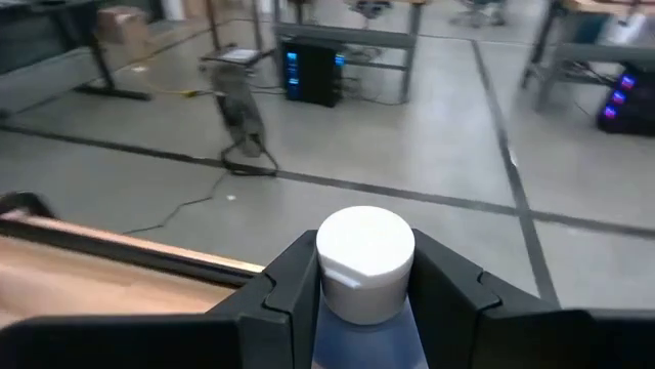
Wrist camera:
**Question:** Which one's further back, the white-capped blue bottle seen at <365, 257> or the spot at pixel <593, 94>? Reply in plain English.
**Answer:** Looks like the spot at pixel <593, 94>.

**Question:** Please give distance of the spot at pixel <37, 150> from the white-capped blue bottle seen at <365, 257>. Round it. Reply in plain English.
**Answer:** 2.9 m or so.

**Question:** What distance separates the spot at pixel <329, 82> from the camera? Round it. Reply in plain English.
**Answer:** 2.7 m, roughly.

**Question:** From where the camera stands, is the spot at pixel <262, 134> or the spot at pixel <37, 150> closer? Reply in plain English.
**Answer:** the spot at pixel <262, 134>

